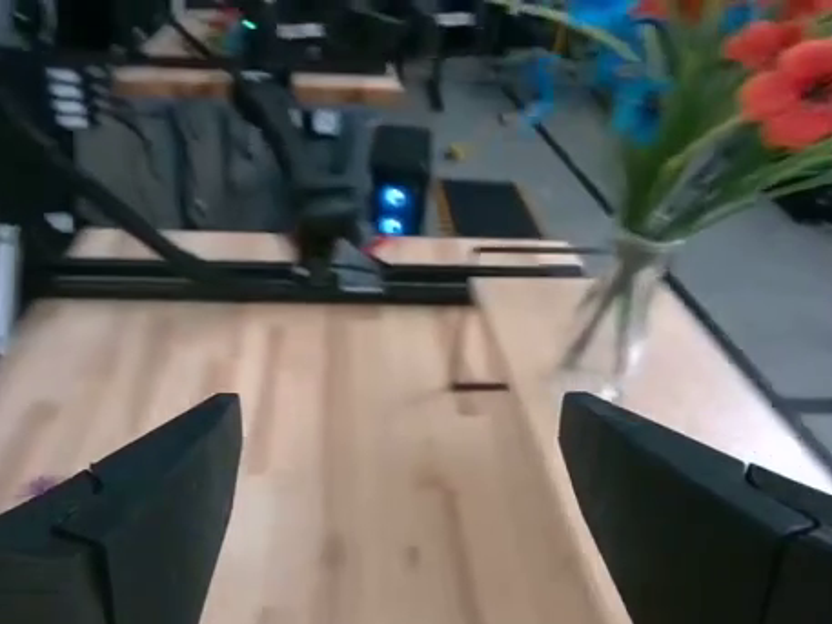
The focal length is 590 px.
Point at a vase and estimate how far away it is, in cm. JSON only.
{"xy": [605, 337], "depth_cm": 43.1}
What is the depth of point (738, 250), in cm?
278.5
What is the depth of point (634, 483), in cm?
8.3
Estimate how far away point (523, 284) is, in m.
0.571
